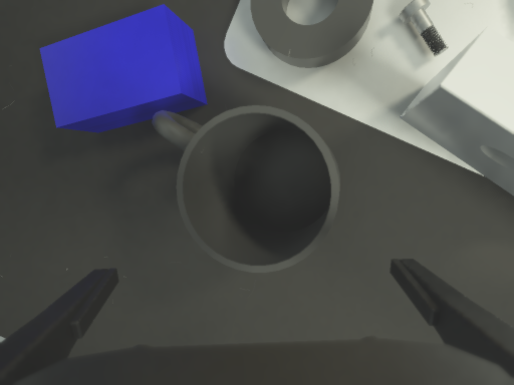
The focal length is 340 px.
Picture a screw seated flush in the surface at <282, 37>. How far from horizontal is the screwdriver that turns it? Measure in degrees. roughly 90 deg
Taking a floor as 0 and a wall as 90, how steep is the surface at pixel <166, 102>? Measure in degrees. roughly 89 deg
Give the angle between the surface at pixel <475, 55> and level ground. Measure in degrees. roughly 0 deg
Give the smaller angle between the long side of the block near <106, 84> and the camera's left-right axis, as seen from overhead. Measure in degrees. roughly 11 deg
